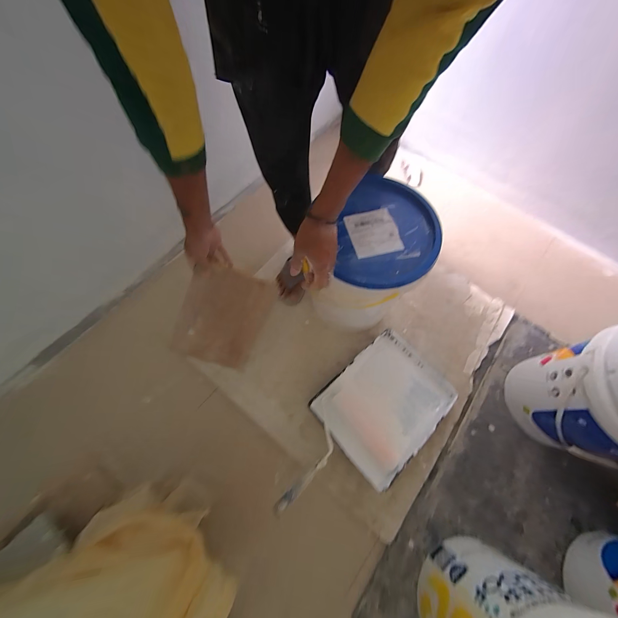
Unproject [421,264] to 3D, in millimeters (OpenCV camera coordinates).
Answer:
(239, -95, 558)

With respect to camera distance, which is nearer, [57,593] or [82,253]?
[57,593]

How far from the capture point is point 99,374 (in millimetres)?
849

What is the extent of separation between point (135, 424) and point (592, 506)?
1319 mm

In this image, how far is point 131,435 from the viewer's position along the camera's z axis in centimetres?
80.5

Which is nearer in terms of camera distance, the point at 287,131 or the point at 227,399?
the point at 287,131

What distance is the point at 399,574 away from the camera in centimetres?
65.9

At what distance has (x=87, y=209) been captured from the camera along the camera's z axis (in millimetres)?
720

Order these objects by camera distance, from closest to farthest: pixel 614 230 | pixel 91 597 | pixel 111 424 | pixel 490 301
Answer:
pixel 91 597, pixel 111 424, pixel 490 301, pixel 614 230

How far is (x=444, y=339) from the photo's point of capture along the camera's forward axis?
0.871 metres

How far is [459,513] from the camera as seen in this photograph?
70.9 cm

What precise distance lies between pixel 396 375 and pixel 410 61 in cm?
72.7

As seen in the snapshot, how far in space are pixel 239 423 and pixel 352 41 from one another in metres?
0.919

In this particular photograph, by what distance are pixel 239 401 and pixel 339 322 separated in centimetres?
40.6

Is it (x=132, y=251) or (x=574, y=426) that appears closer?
(x=574, y=426)

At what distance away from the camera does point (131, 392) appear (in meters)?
0.854

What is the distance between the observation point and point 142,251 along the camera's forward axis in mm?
904

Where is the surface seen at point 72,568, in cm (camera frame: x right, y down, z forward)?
(-46.2, 50.8, 51.2)

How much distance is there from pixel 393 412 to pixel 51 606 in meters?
0.791

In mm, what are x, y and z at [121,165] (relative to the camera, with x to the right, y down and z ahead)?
(-557, -427, 779)

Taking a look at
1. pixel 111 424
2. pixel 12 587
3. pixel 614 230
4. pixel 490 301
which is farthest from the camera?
pixel 614 230

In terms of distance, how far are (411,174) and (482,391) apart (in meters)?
0.933

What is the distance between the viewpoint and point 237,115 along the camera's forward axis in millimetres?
886
